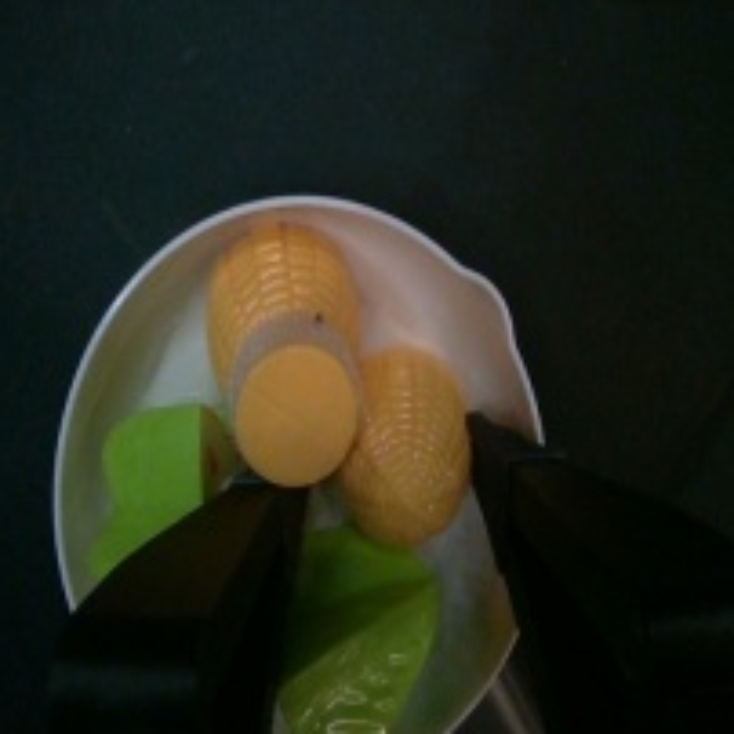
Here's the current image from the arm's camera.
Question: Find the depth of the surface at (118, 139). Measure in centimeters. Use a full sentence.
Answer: The depth of the surface at (118, 139) is 14.0 cm.

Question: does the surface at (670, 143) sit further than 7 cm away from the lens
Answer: Yes.

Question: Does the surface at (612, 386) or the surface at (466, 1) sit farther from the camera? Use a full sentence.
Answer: From the camera's viewpoint, the farther of the surface at (612, 386) and the surface at (466, 1) is the surface at (612, 386).

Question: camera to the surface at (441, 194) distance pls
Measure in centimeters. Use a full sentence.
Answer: Seen from the camera, the surface at (441, 194) lies at a depth of 14.7 cm.

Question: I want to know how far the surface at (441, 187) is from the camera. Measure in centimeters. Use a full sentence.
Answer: The depth of the surface at (441, 187) is 14.7 cm.

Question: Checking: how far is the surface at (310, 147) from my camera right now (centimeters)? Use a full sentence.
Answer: The camera is separated from the surface at (310, 147) by 14.3 cm.

